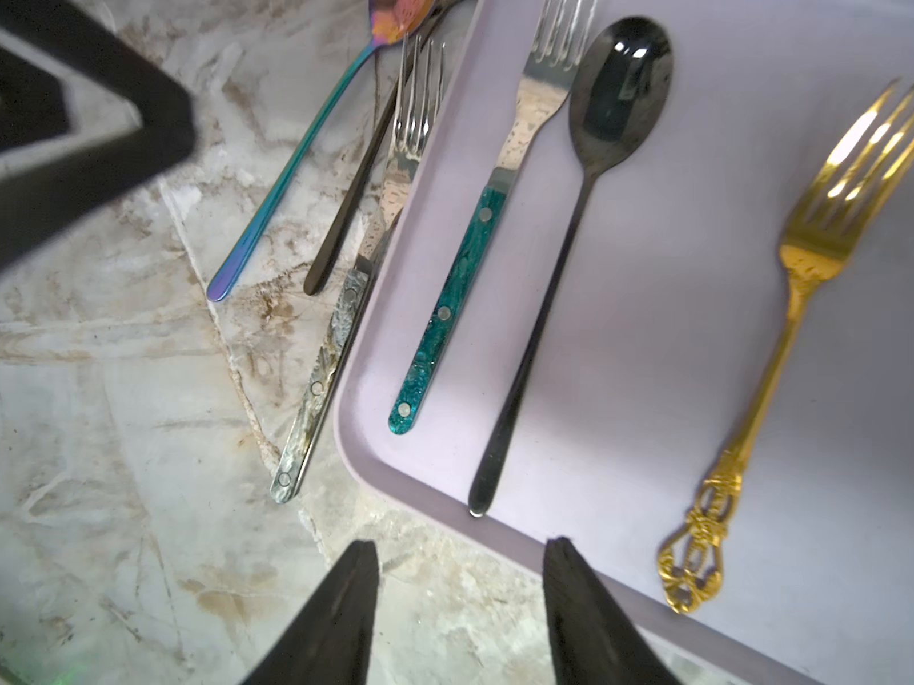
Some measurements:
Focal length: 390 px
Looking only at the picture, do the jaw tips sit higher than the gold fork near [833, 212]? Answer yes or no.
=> No
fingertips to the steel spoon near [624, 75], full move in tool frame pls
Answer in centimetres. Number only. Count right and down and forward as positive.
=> (6.5, -10.8, 12.4)
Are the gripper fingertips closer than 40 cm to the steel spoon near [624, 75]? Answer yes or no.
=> Yes
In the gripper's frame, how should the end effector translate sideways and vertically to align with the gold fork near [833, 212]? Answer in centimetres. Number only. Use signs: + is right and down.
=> (14.9, -6.2)
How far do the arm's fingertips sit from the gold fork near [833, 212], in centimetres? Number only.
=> 18.9
